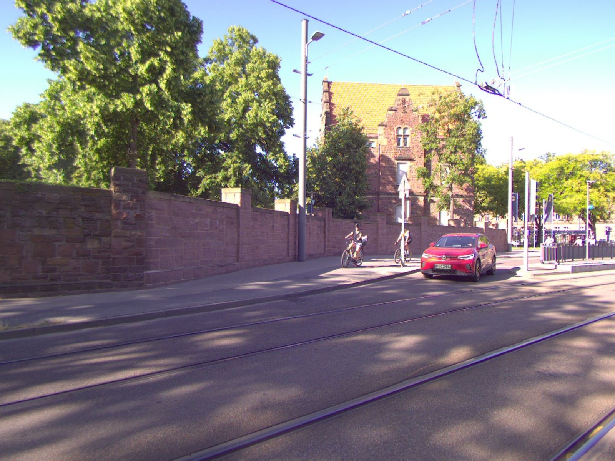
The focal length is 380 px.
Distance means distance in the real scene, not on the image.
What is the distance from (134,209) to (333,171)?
60.7 ft

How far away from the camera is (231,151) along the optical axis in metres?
32.5

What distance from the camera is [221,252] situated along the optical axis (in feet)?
39.8

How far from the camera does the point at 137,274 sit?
8.96 metres

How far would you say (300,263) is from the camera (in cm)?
1491

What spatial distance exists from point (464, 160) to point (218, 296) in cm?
3596

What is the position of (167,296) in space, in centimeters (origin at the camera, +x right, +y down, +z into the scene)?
(-295, 133, 794)

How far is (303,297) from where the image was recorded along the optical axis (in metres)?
8.89

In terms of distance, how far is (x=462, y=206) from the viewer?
44.6m

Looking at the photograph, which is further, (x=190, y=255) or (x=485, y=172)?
(x=485, y=172)

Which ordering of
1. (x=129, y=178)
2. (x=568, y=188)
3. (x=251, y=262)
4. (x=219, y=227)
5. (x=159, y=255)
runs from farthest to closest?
(x=568, y=188), (x=251, y=262), (x=219, y=227), (x=159, y=255), (x=129, y=178)

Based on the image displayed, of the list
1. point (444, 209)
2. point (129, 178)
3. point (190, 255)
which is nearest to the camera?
point (129, 178)

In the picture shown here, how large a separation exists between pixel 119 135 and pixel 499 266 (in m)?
18.4

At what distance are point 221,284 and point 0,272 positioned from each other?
14.8 ft

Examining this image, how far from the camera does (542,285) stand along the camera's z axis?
1170 centimetres

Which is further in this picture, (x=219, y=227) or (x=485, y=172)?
(x=485, y=172)

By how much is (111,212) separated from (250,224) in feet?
18.5

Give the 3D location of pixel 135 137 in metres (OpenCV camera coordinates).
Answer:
(-8.88, -4.61, 19.56)

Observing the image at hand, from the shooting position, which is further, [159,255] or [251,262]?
[251,262]

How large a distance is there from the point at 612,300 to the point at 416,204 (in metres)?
35.5

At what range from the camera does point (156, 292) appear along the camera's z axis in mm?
8206

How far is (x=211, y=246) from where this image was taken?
38.2 feet

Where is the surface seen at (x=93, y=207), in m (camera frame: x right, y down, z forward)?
(-4.86, -0.50, 8.55)
